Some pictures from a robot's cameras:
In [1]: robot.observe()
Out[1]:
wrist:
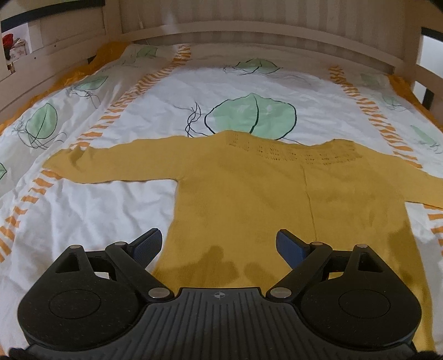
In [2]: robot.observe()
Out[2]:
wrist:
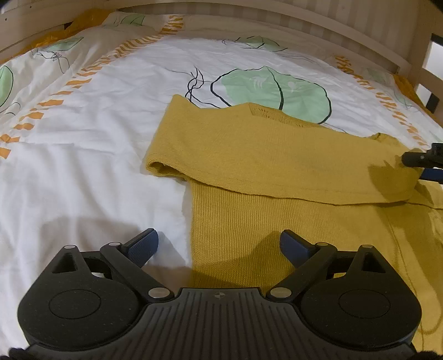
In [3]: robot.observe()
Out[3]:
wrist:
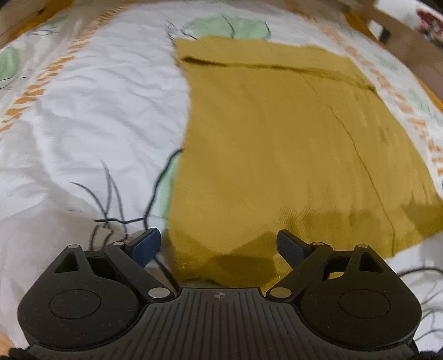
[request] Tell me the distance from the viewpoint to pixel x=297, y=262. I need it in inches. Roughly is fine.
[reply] Approximately 4 inches.
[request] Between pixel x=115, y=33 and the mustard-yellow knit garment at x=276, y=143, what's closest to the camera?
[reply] The mustard-yellow knit garment at x=276, y=143.
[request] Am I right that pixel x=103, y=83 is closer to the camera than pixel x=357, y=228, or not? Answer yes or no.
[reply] No.
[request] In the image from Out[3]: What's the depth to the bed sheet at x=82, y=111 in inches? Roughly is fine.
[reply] Approximately 8 inches.
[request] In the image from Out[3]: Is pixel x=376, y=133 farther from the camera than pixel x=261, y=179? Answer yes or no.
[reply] Yes.
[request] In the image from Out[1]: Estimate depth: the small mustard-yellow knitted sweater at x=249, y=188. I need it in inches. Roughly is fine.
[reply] Approximately 12 inches.
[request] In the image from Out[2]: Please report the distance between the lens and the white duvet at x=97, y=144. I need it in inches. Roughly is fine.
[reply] Approximately 7 inches.
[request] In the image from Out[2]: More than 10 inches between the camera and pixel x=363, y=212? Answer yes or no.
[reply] No.
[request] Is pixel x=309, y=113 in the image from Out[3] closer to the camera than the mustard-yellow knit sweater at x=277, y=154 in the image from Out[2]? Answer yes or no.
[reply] No.
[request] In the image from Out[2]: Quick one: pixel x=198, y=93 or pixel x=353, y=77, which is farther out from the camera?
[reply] Pixel x=353, y=77.
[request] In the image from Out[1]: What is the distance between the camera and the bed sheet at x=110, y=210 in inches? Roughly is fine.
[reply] Approximately 11 inches.
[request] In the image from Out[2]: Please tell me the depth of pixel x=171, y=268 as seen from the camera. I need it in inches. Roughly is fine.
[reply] Approximately 5 inches.
